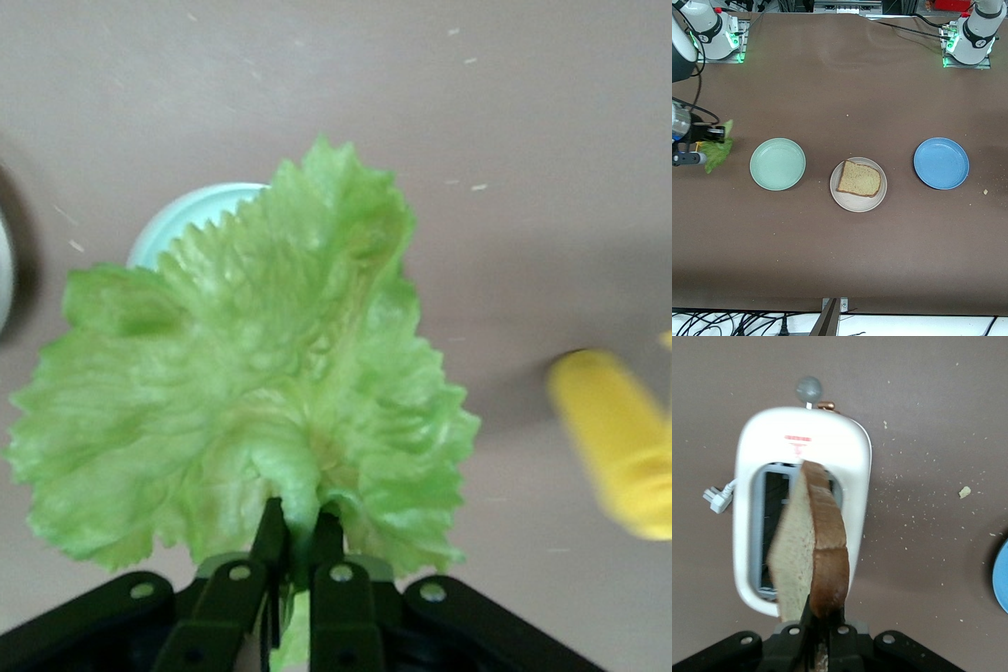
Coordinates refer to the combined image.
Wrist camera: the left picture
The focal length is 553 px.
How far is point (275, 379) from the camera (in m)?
0.151
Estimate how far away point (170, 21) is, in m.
0.360
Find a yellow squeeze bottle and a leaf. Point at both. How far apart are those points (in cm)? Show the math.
Yellow squeeze bottle: at (635, 445), depth ≈ 27.0 cm
Leaf: at (248, 418), depth ≈ 15.1 cm
Gap across the image ≈ 17.3 cm
Depth gap = 27.0 − 15.1 = 11.9 cm
Total distance = √(gap across the image² + depth gap²) = √(17.3² + 11.9²) = 21.0 cm
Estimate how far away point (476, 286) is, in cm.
38.4
